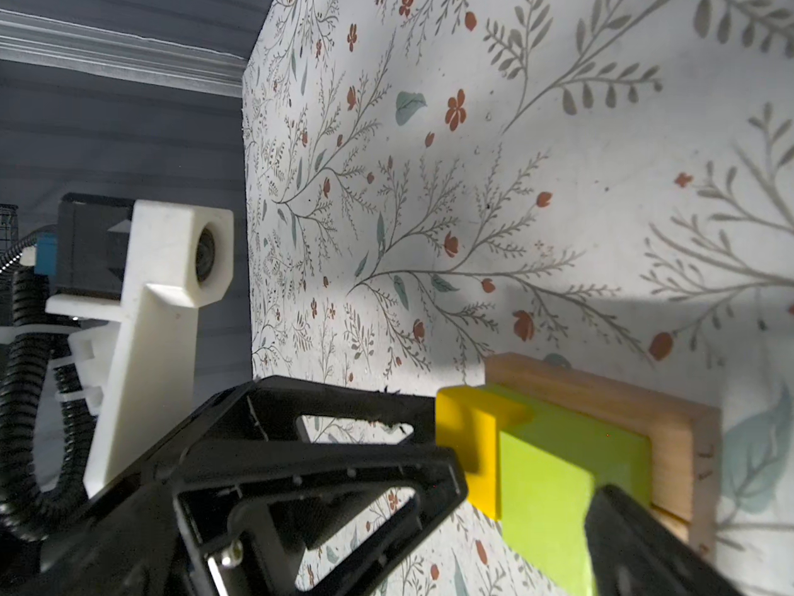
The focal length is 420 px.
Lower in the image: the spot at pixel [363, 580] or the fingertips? the spot at pixel [363, 580]
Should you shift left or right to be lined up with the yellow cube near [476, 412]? right
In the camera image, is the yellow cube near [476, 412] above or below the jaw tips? above
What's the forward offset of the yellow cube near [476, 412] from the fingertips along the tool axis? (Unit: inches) ~1.4 inches
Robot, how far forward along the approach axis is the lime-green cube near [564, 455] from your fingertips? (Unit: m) ~0.012 metres
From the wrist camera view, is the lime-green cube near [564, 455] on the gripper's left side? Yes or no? no
